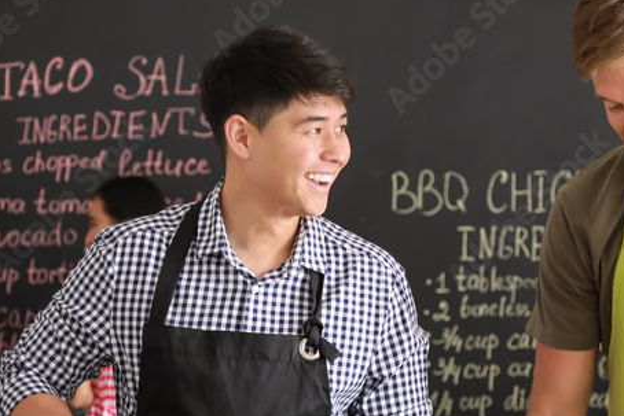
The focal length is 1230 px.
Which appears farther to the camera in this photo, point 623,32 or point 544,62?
point 544,62

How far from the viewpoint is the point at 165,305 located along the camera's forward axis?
192 cm

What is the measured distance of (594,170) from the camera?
6.55ft

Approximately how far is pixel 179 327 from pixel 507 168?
2.30m

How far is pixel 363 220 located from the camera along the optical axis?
4.04m

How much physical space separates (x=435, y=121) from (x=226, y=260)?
219 centimetres

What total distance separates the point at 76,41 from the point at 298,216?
7.68 ft

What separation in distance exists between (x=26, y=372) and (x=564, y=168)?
2469 millimetres

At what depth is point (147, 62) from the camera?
409 cm

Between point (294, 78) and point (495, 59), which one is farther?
point (495, 59)

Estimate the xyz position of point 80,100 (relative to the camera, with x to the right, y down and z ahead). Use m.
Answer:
(-0.76, -0.35, 4.09)

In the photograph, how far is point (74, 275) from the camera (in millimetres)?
1991

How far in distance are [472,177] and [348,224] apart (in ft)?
1.43

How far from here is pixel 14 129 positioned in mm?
4074

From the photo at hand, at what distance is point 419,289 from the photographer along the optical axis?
4.02m

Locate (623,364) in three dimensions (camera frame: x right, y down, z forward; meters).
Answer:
(0.48, 0.24, 1.87)

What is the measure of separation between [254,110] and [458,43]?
2.22 metres

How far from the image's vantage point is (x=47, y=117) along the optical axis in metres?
4.07

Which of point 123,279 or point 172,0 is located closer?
point 123,279

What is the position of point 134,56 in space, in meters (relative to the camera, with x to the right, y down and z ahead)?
(-0.58, -0.50, 4.09)

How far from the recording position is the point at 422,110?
4.04 meters
